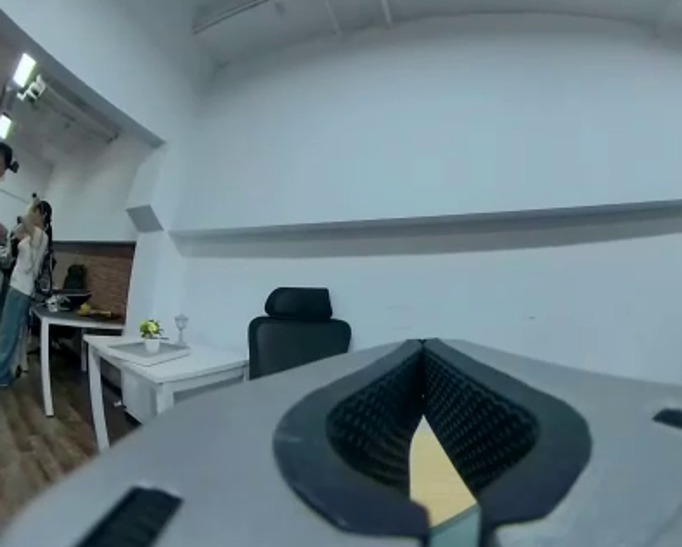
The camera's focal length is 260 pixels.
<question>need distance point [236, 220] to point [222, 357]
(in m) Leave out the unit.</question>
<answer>0.78</answer>
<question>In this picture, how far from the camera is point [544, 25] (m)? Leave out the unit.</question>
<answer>0.91</answer>
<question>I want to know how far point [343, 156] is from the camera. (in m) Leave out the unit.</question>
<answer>1.36</answer>
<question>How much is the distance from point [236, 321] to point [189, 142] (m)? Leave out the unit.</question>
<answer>1.49</answer>
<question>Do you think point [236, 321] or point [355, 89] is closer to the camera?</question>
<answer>point [355, 89]</answer>
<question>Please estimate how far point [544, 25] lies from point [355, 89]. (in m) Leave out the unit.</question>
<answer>1.48</answer>
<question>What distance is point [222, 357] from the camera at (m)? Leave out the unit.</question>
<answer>1.46</answer>
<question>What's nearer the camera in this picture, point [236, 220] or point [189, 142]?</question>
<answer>point [236, 220]</answer>
